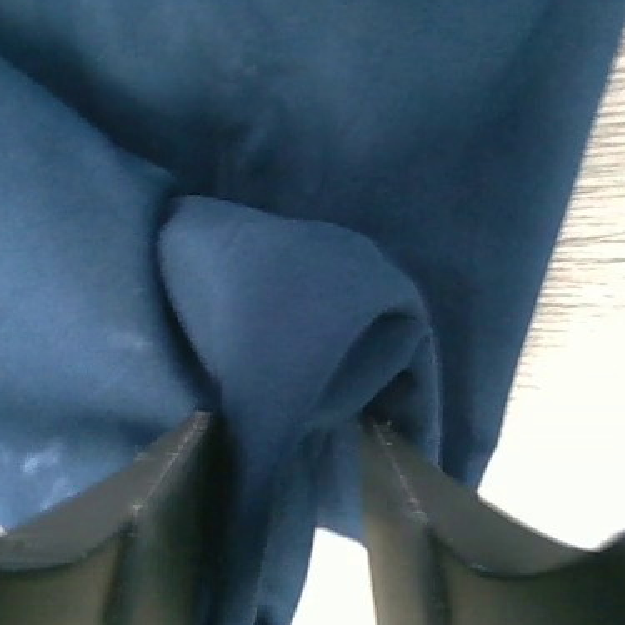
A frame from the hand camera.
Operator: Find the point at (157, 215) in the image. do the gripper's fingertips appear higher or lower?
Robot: The gripper's fingertips are lower in the image.
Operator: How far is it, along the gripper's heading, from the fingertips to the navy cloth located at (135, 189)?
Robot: Around 4.7 cm forward.
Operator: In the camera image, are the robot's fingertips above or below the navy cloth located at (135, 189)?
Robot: In the camera image, the robot's fingertips are below the navy cloth located at (135, 189).
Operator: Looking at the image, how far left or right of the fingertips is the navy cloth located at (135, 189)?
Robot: Close to 3.6 cm left.
